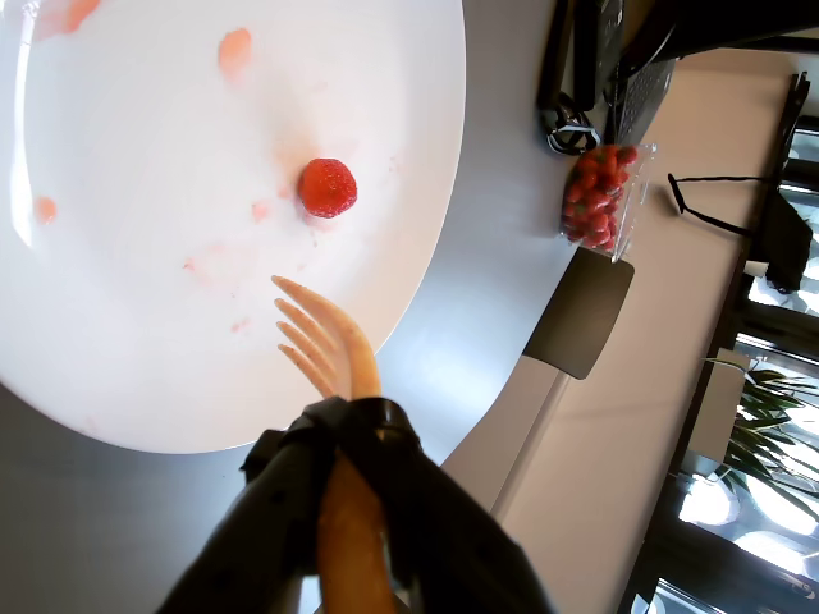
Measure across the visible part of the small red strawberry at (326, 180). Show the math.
Actual span ~ 2.7 cm
Edges: (326, 159), (326, 218)
Span in the image = 218 - 159 = 59 px
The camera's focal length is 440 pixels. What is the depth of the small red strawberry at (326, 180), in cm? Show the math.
Distance from the camera = focal length * actual span / span in the image = 440 * 2.7 / 59 = 20.1 cm
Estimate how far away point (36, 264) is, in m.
0.133
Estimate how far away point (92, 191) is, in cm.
14.1
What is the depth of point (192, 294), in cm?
18.2
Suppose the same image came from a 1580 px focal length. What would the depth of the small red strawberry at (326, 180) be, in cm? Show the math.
Distance from the camera = focal length * actual span / span in the image = 1580 * 2.7 / 59 = 72.3 cm
